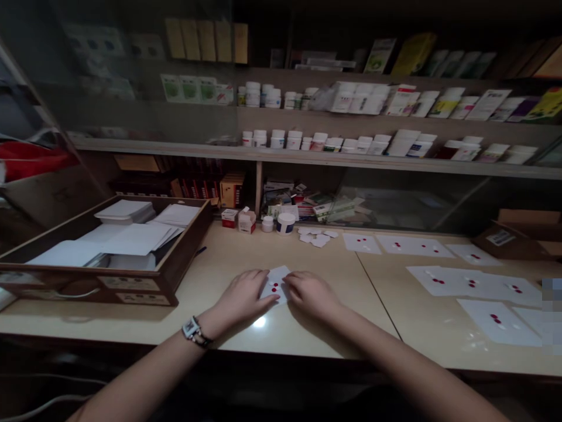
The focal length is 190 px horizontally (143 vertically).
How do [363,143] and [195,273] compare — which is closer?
[195,273]

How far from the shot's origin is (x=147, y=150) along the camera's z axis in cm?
44.5

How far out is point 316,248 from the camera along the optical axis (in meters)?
0.56

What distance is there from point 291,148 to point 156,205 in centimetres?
47.7

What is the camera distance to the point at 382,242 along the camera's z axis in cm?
61.7

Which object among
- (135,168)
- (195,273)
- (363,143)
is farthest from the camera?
(135,168)

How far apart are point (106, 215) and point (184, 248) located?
0.29m

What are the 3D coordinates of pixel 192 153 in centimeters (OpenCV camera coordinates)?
(-22.8, -19.5, 45.3)

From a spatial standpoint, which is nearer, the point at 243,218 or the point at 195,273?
the point at 195,273

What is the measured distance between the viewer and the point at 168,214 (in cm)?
52.1

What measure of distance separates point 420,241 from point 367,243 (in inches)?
7.50

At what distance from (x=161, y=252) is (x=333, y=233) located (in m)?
0.50

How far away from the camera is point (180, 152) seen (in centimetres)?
45.1

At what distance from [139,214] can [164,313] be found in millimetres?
343

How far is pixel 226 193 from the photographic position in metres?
0.67

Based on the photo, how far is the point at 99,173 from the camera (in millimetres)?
521

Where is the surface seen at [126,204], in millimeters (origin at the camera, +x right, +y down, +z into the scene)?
(-474, -27, 527)

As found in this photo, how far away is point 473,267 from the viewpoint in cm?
57.5

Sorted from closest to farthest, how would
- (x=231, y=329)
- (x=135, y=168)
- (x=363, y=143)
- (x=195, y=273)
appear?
(x=231, y=329), (x=195, y=273), (x=363, y=143), (x=135, y=168)

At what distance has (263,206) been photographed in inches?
27.40

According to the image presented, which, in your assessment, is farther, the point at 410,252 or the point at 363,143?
the point at 410,252

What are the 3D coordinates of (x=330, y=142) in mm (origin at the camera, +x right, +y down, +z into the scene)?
(122, -230, 478)

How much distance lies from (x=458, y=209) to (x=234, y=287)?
85.9cm
